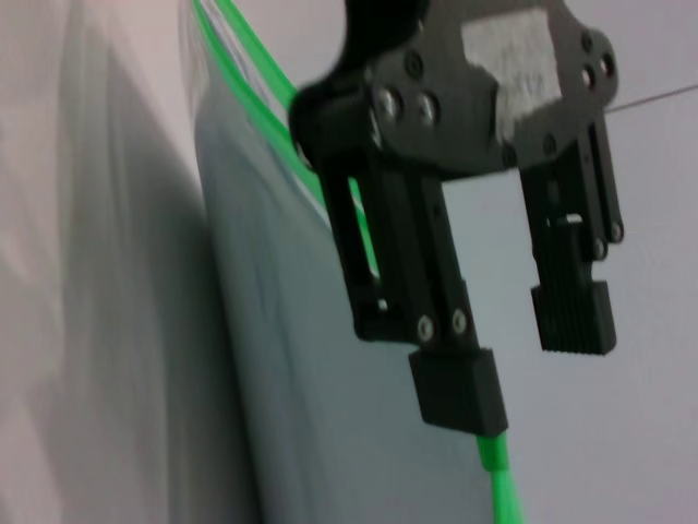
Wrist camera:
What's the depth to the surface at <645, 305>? 42.6 cm
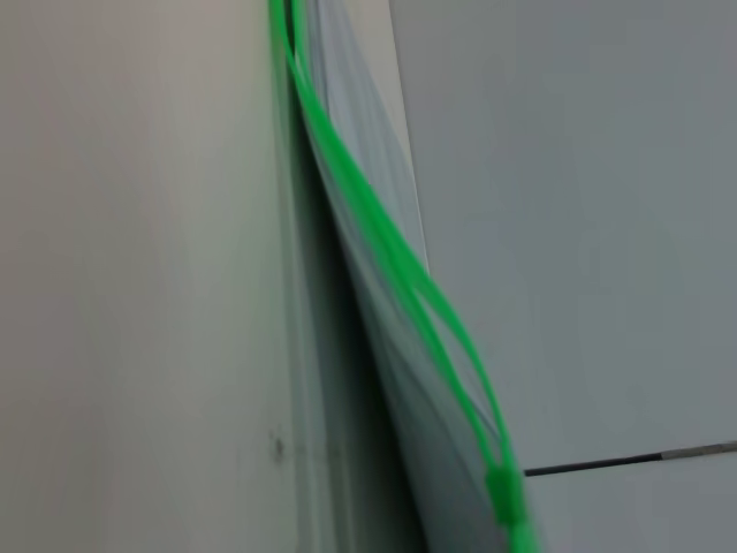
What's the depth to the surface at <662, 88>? 42.7 cm
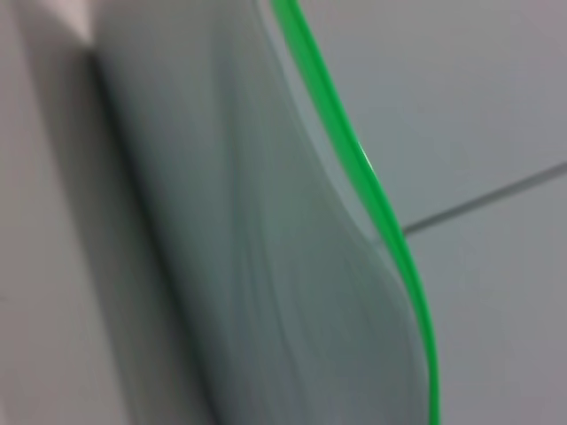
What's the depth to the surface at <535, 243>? 35.9 cm
